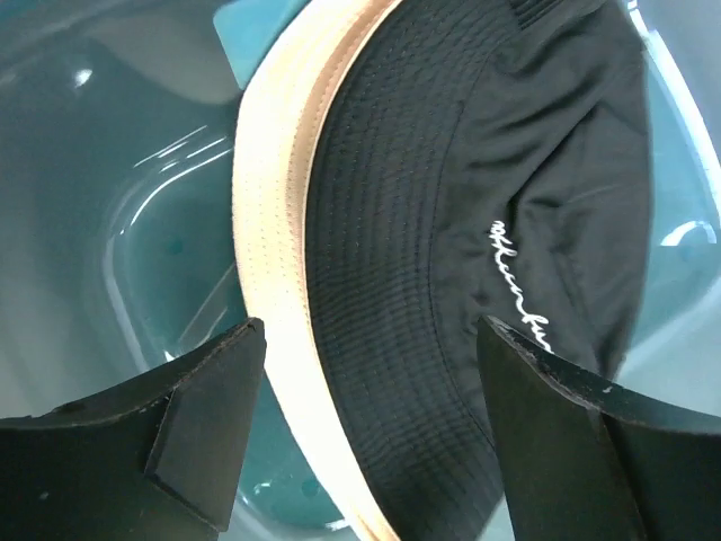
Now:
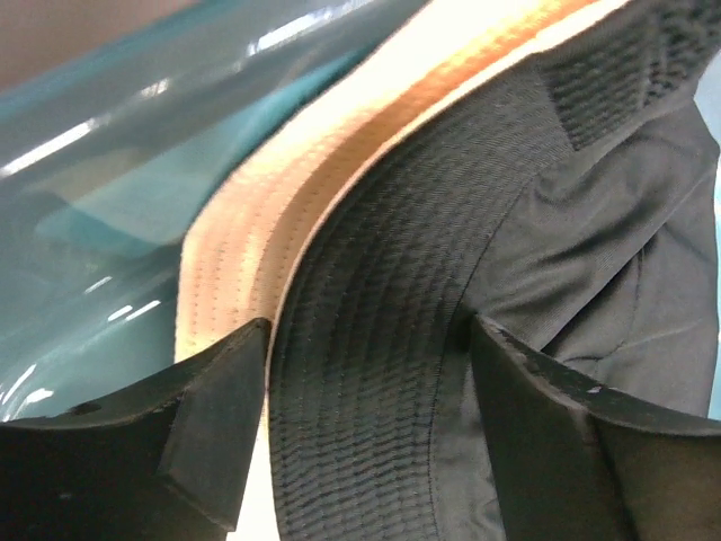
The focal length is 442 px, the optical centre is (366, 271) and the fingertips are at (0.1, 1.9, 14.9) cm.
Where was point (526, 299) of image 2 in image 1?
[497, 157]
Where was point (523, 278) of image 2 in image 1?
[493, 140]
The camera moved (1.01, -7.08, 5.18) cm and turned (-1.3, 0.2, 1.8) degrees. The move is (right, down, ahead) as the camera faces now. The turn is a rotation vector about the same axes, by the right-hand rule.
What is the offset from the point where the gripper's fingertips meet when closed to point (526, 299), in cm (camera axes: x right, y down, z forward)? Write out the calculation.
In image 1: (497, 157)
Lens distortion: small
Without the rotation = (497, 157) rotated by (1.3, -0.2, -1.8) degrees = (492, 142)
Disparity in y = 142 - 299 = -157 px
Pixels from centre = 142 - 271 = -129 px
Depth = (focal length × move down - pixels from centre × move ahead) / disparity = (442 × (-7.08) - (-129) × 5.18) / (-157) = (-3129.36 - (-668.22)) / (-157) = -2461.14 / (-157) = 15.7 cm
Right of the camera = (x - centre x) × depth / focal length = (526 - 366) × 15.7 / 442 = 5.7 cm
Down from the camera = (y - centre y) × depth / focal length = (299 - 271) × 15.7 / 442 = 1.0 cm
From the fingertips = (right, down, depth) - fingertips = (5.7, 1.0, 15.7) - (0.1, 1.9, 14.9) = (5.6, -0.9, 0.8) cm
Between the fingers? no
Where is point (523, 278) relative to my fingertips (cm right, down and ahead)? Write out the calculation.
In image 1: (493, 140)
Lens distortion: small
Without the rotation = (493, 140) rotated by (1.3, -0.2, -1.8) degrees = (488, 125)
Disparity in y = 125 - 278 = -153 px
Pixels from centre = 125 - 271 = -146 px
Depth = (focal length × move down - pixels from centre × move ahead) / disparity = (442 × (-7.08) - (-146) × 5.18) / (-153) = (-3129.36 - (-756.28)) / (-153) = -2373.08 / (-153) = 15.5 cm
Right of the camera = (x - centre x) × depth / focal length = (523 - 366) × 15.5 / 442 = 5.5 cm
Down from the camera = (y - centre y) × depth / focal length = (278 - 271) × 15.5 / 442 = 0.2 cm
From the fingertips = (right, down, depth) - fingertips = (5.5, 0.2, 15.5) - (0.1, 1.9, 14.9) = (5.4, -1.7, 0.6) cm
Between the fingers? no
